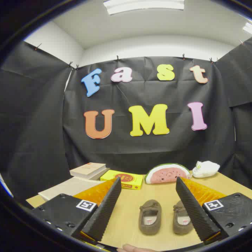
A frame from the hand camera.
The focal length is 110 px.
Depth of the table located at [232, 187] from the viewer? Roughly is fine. It's roughly 30 cm from the lens.
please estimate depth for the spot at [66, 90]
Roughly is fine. The camera is 121 cm from the spot at [66, 90].
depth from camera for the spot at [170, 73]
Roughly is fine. Roughly 102 cm.
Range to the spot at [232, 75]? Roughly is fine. 65 cm, roughly.
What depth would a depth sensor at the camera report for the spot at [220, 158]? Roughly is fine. Depth: 75 cm.
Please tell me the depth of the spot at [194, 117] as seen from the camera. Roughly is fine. Maybe 90 cm.
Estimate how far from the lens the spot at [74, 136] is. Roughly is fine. Looks like 109 cm.
